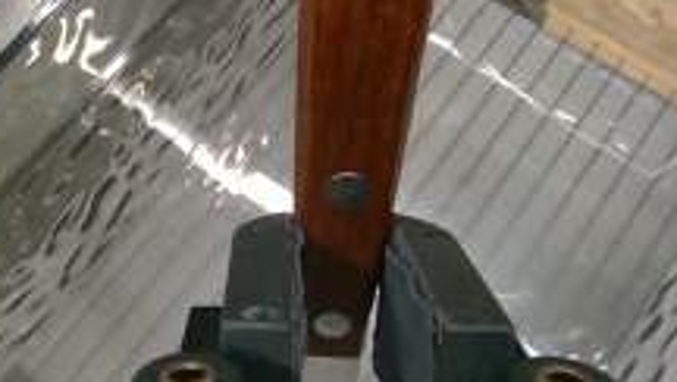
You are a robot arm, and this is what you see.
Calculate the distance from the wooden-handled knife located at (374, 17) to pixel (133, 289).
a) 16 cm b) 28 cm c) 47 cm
a)
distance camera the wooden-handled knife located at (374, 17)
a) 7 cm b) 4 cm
a)
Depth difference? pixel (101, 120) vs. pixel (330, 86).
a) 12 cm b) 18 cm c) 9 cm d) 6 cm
c)
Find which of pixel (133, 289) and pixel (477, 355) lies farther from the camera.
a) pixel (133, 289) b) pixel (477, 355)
a)
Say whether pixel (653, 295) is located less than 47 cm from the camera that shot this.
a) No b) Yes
b)
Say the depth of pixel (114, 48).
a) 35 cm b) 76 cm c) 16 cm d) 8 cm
c)
